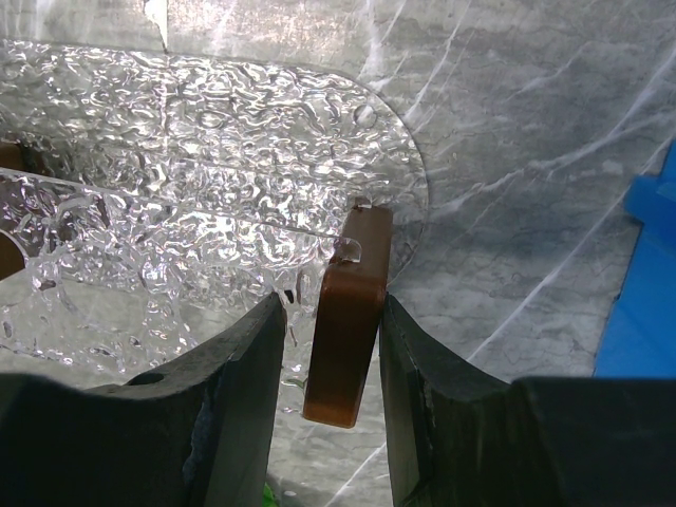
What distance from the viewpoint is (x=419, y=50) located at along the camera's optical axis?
0.167 meters

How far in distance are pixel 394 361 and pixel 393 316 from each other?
0.023m

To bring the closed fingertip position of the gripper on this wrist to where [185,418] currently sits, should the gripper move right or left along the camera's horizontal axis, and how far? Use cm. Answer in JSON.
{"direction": "left", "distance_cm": 1.7}

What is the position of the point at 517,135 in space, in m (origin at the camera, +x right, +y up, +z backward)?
(0.073, 0.049, -0.175)

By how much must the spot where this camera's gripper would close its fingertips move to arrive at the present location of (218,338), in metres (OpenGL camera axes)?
(-0.026, -0.003, 0.049)

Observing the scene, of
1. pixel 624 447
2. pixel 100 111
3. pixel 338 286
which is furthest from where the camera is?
pixel 100 111

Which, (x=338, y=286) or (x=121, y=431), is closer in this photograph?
(x=121, y=431)

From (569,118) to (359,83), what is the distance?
8.8 centimetres

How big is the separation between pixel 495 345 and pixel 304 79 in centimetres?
16.1

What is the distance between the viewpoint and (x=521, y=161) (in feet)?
0.587

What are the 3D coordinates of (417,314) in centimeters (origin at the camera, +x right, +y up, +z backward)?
(3.7, -3.3, -21.6)

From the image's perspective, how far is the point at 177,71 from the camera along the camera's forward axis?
0.182 m

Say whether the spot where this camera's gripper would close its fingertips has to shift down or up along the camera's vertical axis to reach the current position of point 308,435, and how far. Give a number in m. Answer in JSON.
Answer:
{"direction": "down", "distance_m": 0.098}

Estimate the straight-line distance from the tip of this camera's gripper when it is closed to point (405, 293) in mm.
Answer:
72

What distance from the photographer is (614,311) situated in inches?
7.81

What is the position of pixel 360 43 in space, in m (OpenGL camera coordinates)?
(0.006, 0.085, -0.169)

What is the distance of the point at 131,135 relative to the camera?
197mm

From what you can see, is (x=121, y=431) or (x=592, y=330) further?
(x=592, y=330)

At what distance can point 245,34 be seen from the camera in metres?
0.173

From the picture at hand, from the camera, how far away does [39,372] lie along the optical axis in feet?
0.888

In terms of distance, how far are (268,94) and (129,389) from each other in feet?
0.483

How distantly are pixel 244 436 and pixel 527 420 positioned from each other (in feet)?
0.233

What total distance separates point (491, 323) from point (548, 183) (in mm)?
75

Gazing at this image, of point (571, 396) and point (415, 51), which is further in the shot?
point (415, 51)

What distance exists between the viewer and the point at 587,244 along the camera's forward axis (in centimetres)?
19.0

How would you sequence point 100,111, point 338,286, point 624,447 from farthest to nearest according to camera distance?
1. point 100,111
2. point 338,286
3. point 624,447

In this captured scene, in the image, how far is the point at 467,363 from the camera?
8.5cm
